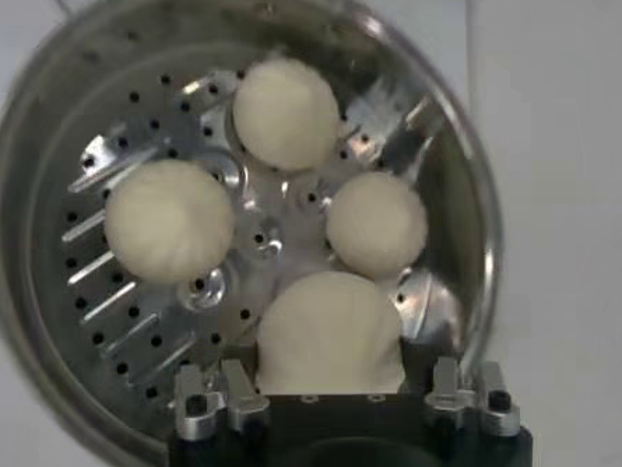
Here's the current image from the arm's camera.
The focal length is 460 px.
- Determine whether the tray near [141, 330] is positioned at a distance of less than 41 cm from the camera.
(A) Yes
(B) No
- (A) Yes
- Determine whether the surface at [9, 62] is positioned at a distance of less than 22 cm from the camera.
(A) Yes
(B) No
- (B) No
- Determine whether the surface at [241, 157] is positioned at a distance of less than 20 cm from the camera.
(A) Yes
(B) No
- (B) No
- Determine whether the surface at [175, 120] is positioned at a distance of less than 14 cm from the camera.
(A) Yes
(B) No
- (B) No
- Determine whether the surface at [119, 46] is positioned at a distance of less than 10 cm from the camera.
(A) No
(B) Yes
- (A) No
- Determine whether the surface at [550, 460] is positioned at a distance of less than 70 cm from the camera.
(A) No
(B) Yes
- (B) Yes
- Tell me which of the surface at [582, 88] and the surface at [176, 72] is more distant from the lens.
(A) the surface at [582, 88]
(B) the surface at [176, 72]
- (A) the surface at [582, 88]
